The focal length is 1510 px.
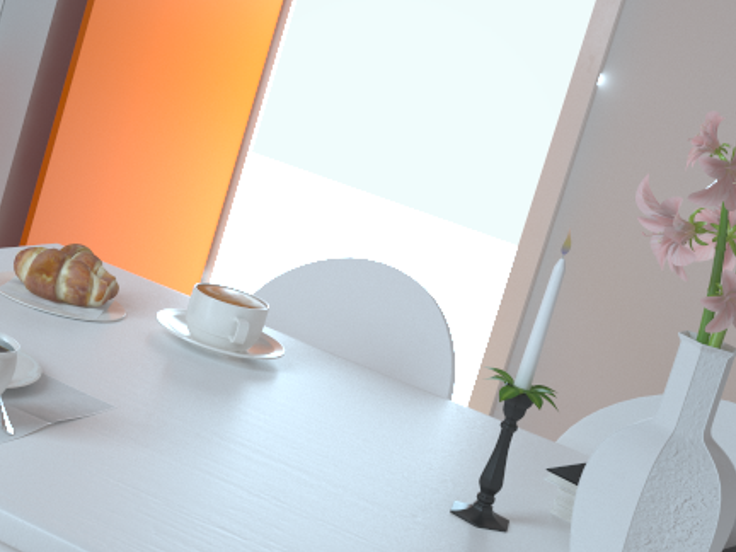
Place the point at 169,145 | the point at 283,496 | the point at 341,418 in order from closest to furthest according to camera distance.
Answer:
the point at 283,496 < the point at 341,418 < the point at 169,145

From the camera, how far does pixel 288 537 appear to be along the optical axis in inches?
50.7

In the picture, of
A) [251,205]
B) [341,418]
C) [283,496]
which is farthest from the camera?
[251,205]

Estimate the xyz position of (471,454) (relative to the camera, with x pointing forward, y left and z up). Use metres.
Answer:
(1.70, -0.11, -0.20)

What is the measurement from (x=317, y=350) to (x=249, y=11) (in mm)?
2371

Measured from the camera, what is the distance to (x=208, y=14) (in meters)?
3.97

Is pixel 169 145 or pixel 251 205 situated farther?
pixel 251 205

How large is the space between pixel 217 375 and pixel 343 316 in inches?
18.7

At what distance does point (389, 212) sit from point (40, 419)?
15.9 metres

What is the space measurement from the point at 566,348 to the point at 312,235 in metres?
10.1

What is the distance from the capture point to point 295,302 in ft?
7.19

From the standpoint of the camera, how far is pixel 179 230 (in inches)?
167

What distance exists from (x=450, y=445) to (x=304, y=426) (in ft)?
0.63

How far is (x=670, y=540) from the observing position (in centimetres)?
137

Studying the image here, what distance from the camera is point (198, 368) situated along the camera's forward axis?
169cm

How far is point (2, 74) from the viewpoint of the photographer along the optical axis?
3.63m

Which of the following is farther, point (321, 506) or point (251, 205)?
point (251, 205)

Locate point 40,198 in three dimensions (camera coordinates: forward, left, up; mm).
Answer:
(3605, 789, 186)

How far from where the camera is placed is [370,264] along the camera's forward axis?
2.14 metres

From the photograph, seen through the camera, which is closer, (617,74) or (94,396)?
(94,396)

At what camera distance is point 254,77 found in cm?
430

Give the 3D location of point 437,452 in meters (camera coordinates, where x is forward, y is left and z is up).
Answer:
(1.66, -0.07, -0.19)

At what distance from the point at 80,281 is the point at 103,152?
206 cm
